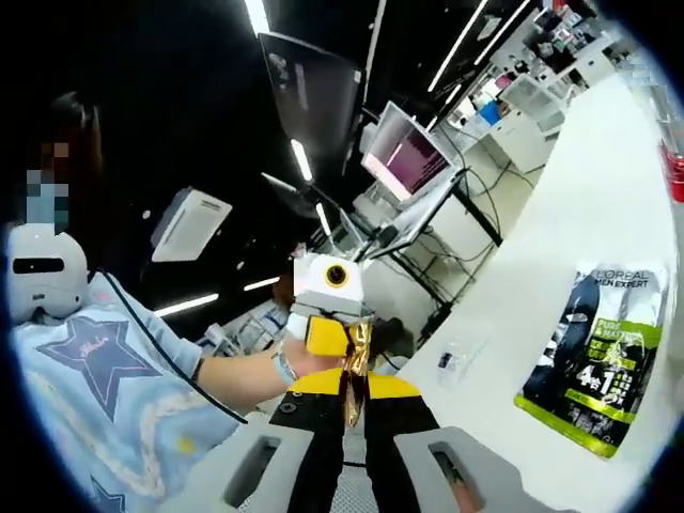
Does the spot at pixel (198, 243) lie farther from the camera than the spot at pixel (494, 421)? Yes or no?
yes
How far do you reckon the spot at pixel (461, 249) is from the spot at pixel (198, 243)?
111.4 inches
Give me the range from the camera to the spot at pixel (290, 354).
10.3 inches
